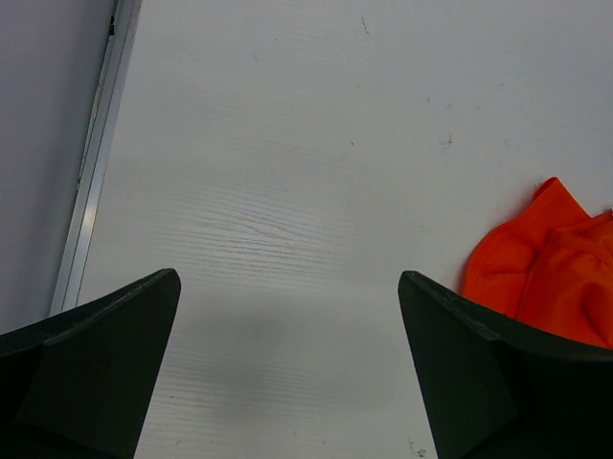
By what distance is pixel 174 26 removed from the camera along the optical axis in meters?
0.311

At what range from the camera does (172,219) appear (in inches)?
11.58

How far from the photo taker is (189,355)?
0.285 m

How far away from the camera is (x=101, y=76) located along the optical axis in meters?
0.300

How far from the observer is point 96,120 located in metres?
0.297

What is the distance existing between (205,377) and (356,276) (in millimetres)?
144

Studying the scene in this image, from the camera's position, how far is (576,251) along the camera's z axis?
0.320 metres

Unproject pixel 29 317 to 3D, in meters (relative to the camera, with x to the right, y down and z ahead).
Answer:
(-0.195, 0.059, 0.263)

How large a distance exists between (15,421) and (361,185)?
29.0 centimetres

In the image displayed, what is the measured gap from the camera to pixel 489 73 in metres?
0.364

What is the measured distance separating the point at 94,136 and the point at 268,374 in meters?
0.234

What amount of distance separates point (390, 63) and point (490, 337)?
32.2 cm

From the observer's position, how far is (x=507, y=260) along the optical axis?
1.111ft

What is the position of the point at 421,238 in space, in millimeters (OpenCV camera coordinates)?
(106, 3, 331)

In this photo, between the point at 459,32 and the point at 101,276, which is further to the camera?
the point at 459,32

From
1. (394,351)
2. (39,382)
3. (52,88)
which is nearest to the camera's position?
(39,382)

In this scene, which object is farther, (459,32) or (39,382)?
(459,32)
